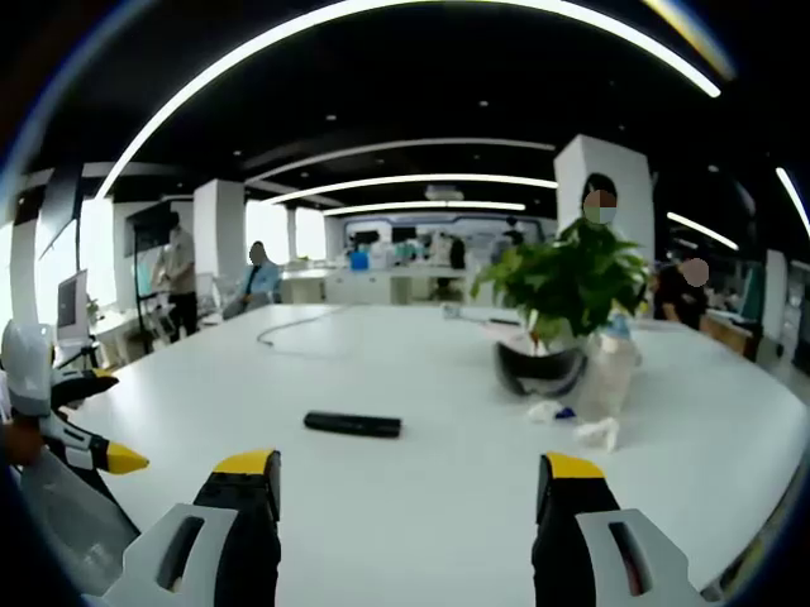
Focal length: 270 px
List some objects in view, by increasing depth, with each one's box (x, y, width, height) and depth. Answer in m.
crumpled white tissue: [575, 417, 45, 34], 0.279 m
clear plastic bottle: [573, 314, 65, 108], 0.291 m
crumpled white tissue: [526, 400, 37, 24], 0.365 m
green potted plant: [471, 218, 176, 174], 0.413 m
blue container: [349, 250, 21, 21], 3.492 m
ceiling projector: [425, 185, 39, 16], 4.826 m
computer monitor: [353, 230, 27, 15], 4.978 m
computer monitor: [392, 226, 26, 17], 5.083 m

